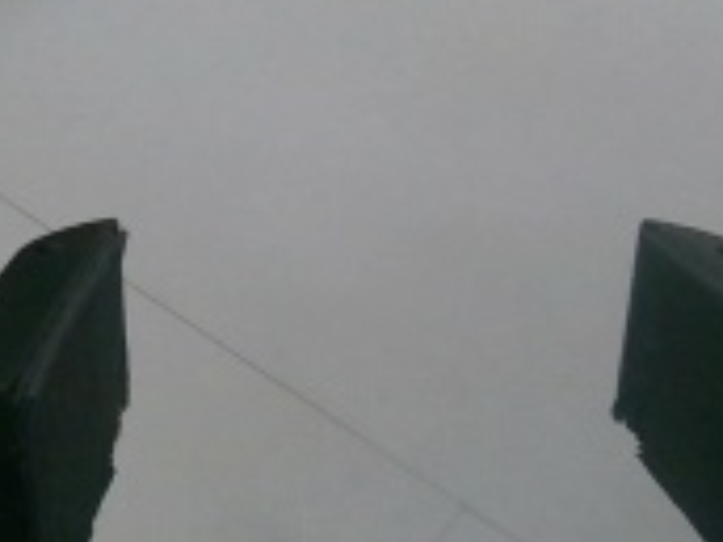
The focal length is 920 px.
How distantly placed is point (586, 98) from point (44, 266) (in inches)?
7.64

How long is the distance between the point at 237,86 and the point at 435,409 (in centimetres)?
12.3

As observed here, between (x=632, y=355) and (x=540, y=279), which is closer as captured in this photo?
(x=632, y=355)

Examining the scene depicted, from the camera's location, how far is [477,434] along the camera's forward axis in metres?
0.192

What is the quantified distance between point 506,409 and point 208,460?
0.063 metres

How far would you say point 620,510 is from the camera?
0.589 feet

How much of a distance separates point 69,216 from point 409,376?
104 mm

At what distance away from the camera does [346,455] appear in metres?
0.191

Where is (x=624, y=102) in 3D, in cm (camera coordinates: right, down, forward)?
(7.0, -4.6, 25.2)

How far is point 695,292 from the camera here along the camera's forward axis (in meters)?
0.092

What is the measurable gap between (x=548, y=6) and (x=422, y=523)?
6.69 inches

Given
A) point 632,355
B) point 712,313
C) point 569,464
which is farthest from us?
point 569,464

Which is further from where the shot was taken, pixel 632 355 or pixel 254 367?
pixel 254 367

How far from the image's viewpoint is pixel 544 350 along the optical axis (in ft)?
0.667

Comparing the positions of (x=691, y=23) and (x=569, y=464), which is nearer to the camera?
(x=569, y=464)

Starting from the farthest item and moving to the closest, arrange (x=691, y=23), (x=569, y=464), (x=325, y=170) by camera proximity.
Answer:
(x=691, y=23)
(x=325, y=170)
(x=569, y=464)

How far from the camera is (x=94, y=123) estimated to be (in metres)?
0.263

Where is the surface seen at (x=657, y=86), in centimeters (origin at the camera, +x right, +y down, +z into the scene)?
(8.0, -5.1, 25.4)

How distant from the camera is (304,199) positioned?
0.238 m

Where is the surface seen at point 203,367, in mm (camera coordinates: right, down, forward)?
(-36, 22, 206)

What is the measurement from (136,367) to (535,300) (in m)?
0.092

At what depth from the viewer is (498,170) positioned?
0.785ft

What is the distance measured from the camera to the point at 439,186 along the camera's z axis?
9.34 inches
